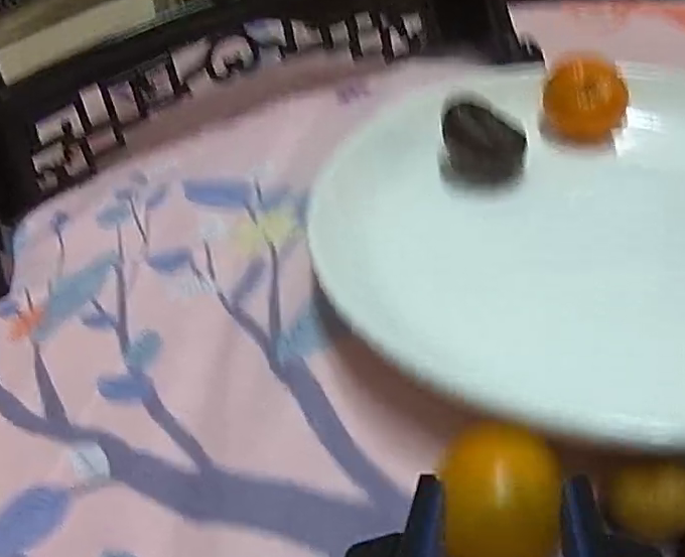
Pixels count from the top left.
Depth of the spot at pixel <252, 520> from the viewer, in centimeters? approx. 17.8 cm
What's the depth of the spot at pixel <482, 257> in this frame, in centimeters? approx. 24.3 cm
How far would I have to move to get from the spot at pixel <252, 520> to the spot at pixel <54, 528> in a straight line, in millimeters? approx. 80 mm
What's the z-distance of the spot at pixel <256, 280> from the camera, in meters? approx. 0.269 m
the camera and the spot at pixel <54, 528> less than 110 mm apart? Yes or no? no
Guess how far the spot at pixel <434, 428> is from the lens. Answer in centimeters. approx. 18.9 cm
